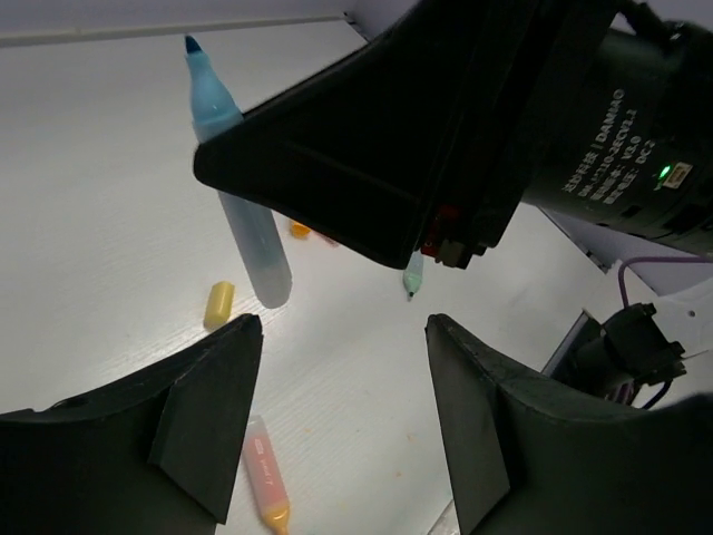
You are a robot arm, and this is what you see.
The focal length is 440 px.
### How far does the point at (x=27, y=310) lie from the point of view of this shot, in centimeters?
About 35.5 centimeters

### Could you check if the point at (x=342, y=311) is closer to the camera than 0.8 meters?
Yes

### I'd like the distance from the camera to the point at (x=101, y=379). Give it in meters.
About 0.350 meters

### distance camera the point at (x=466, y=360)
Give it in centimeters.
About 9.9 centimeters

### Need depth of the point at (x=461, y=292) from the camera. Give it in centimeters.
About 57.8 centimeters

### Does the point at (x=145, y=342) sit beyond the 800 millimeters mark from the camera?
No

